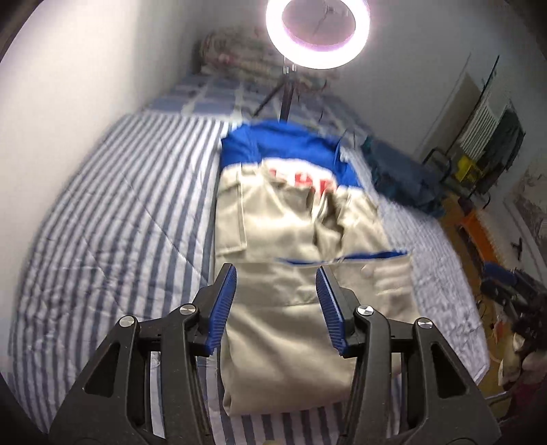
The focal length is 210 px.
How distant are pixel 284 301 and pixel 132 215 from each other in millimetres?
242

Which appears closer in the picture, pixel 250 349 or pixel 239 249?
pixel 250 349

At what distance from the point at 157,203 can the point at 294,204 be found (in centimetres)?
21.5

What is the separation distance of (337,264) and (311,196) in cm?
13.0

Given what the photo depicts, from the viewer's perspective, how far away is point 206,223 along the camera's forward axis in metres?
0.292

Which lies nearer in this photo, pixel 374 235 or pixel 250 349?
pixel 250 349

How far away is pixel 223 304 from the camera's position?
89 millimetres

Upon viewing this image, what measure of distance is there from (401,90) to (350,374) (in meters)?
2.085

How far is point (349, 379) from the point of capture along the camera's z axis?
0.178 metres

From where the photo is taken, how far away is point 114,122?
0.381 m

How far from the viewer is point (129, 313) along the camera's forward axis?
17.8cm

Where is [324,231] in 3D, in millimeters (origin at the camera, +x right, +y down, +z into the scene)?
(76, 23, 315)

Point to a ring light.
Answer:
(318,32)

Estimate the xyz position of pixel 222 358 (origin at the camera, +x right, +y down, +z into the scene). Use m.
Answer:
(-0.055, 0.150, 0.180)

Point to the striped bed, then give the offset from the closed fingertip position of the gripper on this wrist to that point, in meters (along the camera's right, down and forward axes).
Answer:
[119,205], offset (-0.239, -0.051, 0.131)

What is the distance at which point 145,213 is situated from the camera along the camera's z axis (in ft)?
0.883

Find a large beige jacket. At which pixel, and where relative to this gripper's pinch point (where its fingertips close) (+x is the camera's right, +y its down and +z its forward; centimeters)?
[281, 222], offset (1.0, -2.6, 16.4)

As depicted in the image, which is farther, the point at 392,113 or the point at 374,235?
the point at 392,113

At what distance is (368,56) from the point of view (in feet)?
3.921

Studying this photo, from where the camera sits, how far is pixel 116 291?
18.6cm
